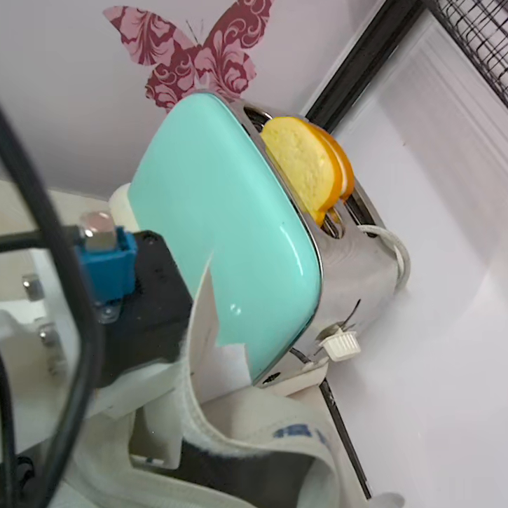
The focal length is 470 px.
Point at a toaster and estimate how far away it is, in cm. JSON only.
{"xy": [303, 277], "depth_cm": 37.8}
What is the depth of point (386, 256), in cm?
45.7
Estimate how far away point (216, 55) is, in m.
0.510
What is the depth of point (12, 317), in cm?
12.3
